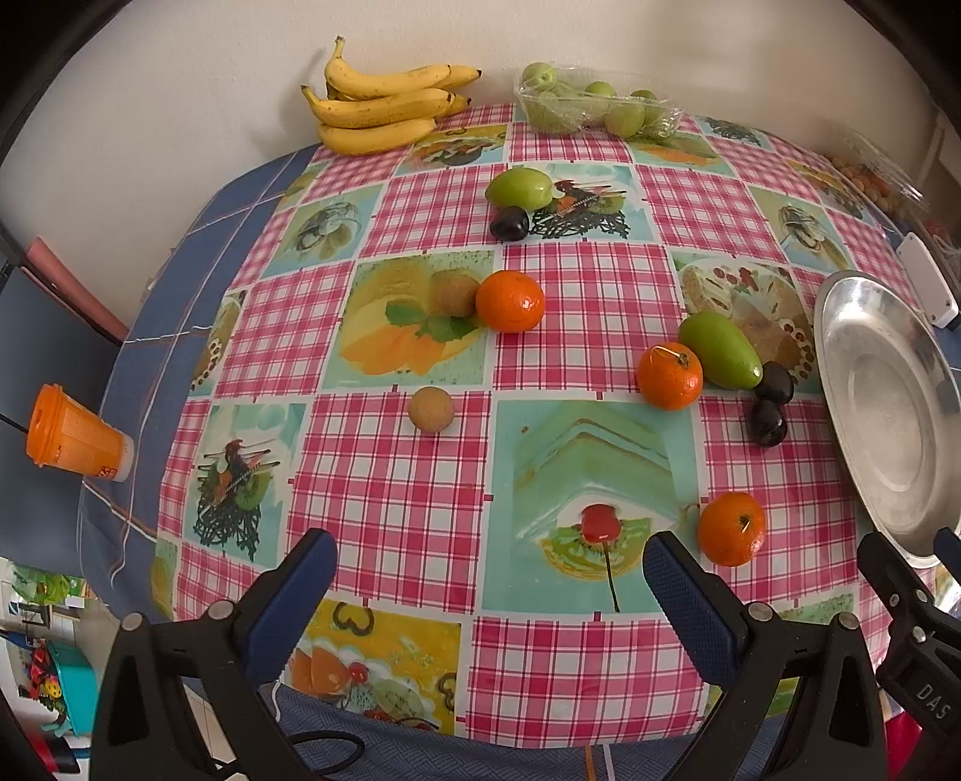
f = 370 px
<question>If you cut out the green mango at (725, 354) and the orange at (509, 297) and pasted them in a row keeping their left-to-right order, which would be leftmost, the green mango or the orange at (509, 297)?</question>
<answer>The orange.</answer>
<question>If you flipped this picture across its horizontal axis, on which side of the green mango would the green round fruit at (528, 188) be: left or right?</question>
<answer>Left.</answer>
